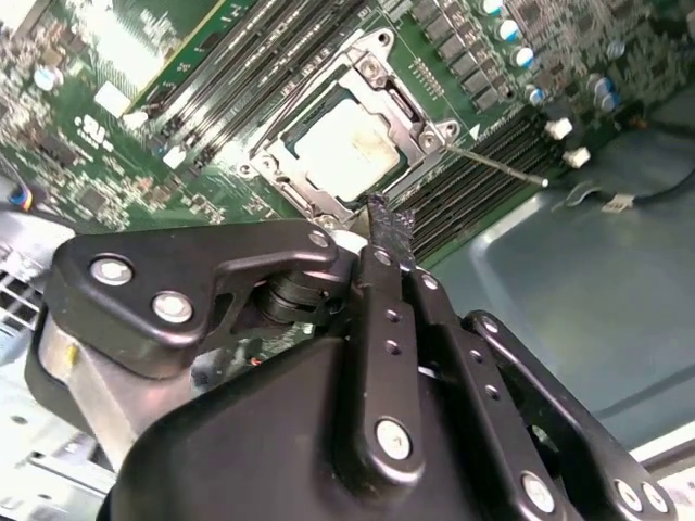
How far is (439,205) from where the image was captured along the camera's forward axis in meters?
0.242

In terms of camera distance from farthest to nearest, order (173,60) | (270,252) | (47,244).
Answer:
1. (47,244)
2. (173,60)
3. (270,252)

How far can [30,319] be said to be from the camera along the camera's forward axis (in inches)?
10.03

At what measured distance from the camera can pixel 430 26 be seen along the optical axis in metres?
0.189

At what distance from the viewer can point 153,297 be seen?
0.071 metres

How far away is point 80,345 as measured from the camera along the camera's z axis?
0.070 meters

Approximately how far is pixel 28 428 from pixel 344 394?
0.702ft

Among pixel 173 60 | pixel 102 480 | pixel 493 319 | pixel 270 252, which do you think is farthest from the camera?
pixel 102 480

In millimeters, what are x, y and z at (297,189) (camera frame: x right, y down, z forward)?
(-26, -37, 229)

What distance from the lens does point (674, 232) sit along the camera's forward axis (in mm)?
173

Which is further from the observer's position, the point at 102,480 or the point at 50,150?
the point at 102,480

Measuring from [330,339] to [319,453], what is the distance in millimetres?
28

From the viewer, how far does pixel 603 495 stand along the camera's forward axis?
0.076 meters

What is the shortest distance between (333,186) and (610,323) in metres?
0.140

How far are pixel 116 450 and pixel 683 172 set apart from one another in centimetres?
22.8

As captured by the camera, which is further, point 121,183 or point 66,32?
point 121,183

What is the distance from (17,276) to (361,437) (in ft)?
0.934

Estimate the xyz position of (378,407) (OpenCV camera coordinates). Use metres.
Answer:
(0.005, 0.023, 0.066)

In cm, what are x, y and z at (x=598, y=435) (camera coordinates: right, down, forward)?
(5.4, 3.8, 9.0)

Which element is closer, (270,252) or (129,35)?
(270,252)

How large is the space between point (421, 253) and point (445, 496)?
199mm

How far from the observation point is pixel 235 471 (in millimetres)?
55

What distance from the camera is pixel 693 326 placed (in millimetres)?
148
